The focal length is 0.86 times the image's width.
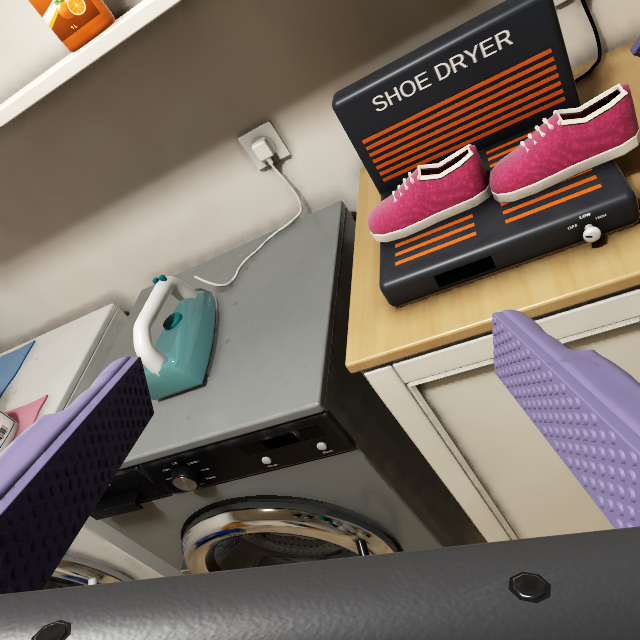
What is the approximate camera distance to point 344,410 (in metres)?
0.882

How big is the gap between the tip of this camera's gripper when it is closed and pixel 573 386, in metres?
0.094

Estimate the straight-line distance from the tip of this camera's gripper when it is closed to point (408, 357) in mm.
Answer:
584

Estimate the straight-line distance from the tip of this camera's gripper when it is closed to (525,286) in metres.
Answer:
0.576

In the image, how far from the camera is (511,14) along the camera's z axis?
769mm

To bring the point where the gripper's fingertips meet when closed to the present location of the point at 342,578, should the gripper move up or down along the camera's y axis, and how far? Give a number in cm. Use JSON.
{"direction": "down", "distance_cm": 1.7}

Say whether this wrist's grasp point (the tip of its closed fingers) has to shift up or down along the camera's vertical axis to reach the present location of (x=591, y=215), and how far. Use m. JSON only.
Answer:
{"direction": "up", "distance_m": 0.144}

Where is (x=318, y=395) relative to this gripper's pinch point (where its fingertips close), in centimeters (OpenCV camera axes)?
(-0.2, 9.5, 61.6)

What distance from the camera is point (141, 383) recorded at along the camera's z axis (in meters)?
0.204

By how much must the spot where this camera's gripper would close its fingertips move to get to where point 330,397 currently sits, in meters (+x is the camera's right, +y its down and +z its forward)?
(0.017, 0.102, 0.644)

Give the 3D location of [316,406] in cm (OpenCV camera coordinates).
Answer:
(-0.5, 12.6, 81.5)

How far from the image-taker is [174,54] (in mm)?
1088

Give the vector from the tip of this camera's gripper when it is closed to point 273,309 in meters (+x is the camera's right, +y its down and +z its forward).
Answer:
(-0.087, -0.036, 0.846)

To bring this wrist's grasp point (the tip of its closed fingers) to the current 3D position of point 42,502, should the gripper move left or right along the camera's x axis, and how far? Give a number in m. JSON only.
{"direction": "left", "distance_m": 0.065}

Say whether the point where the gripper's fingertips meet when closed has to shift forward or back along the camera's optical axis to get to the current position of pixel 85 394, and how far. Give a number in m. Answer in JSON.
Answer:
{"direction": "back", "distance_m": 0.033}

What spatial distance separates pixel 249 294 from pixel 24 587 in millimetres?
1031

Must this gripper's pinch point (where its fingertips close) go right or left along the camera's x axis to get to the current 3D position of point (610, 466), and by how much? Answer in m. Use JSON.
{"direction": "right", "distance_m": 0.063}

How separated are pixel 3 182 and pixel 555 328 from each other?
49.66 inches

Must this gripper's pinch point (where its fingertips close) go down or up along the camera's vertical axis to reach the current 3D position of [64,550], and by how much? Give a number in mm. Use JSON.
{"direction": "down", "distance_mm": 40}

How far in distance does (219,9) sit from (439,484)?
103.4 cm
